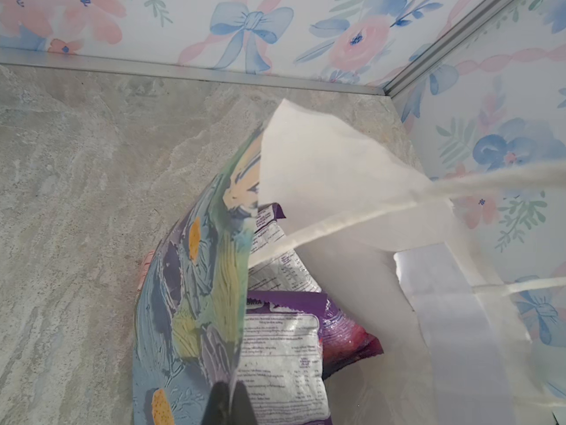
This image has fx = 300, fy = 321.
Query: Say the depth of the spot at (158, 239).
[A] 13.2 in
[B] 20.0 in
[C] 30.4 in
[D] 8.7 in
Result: A
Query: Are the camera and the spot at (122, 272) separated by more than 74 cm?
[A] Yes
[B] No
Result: B
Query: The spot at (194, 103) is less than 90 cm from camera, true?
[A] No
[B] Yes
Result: B
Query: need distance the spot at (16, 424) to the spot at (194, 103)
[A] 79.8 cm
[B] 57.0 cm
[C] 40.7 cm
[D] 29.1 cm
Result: C
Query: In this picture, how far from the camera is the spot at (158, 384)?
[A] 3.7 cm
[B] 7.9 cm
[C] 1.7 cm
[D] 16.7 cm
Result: D
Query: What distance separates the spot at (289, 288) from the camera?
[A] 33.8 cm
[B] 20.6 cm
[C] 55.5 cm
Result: B
